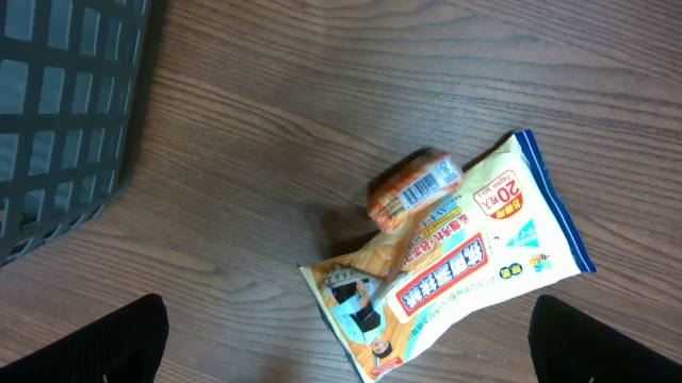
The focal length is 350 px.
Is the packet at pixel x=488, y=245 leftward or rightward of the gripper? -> I'd say right.
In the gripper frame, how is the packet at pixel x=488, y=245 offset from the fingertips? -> Move 12.0 centimeters right, 9.2 centimeters down and 16.5 centimeters forward.
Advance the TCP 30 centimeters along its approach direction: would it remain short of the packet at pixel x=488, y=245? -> No
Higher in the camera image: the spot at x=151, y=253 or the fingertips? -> In the camera image, the spot at x=151, y=253 appears higher than the fingertips.
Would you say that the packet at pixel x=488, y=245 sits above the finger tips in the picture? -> Yes.
